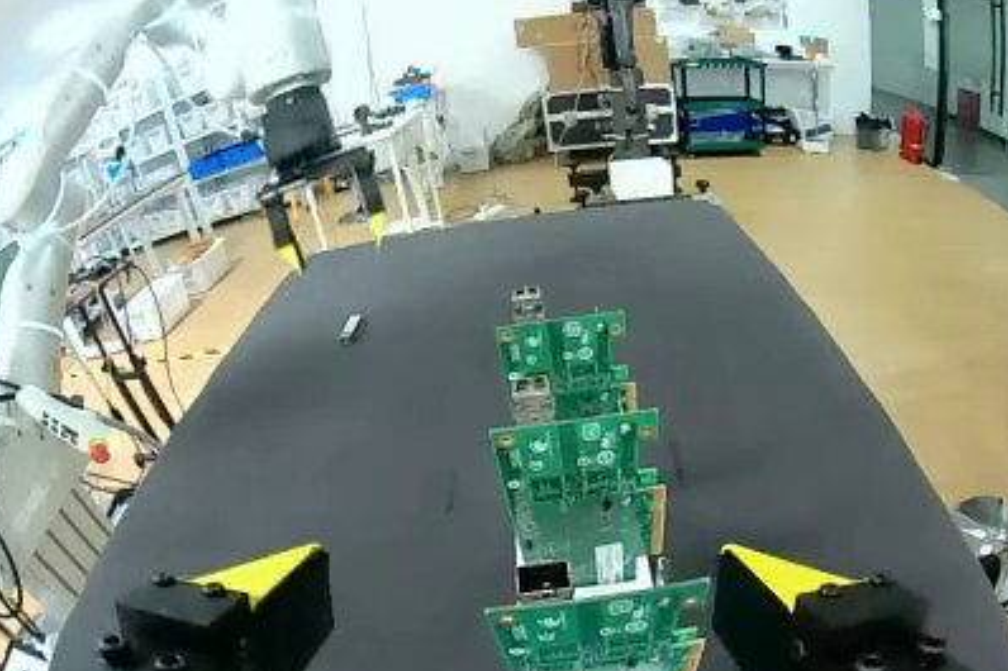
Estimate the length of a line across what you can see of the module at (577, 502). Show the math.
Real span ~ 6.7 cm
Opposite edges: (510, 511), (664, 492)
Span in pixels = sqrt((664 - 510)**2 + (511 - 492)**2) = 155 px
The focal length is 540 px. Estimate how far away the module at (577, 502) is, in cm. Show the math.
Depth = focal length * real span / span in pixels = 540 * 6.7 / 155 = 23.3 cm
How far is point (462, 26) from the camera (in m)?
3.309
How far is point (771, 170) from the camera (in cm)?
313.8
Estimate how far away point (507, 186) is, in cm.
335.0
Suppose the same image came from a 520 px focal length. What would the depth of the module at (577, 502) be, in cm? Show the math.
Depth = focal length * real span / span in pixels = 520 * 6.7 / 155 = 22.5 cm
